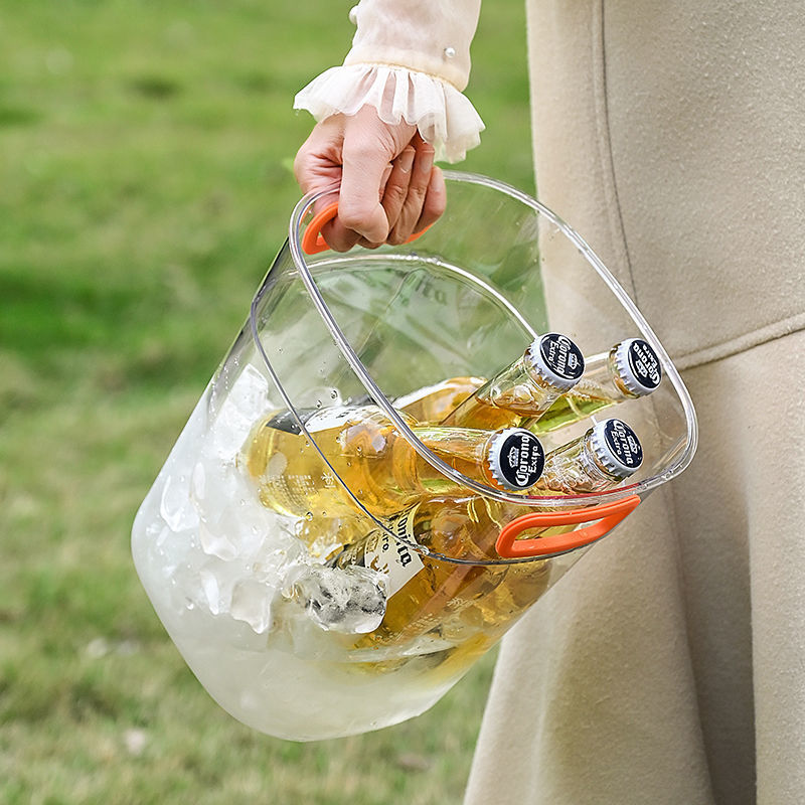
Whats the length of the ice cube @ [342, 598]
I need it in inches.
Approx. 1.7 in

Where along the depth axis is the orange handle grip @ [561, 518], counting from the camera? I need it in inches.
Approx. 28.5 in

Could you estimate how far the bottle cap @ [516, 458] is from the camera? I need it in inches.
Approx. 28.4 in

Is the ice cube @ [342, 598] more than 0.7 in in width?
Yep

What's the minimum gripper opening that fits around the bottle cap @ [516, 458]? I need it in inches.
Approx. 1.1 in

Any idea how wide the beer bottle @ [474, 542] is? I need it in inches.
Approx. 2.5 in

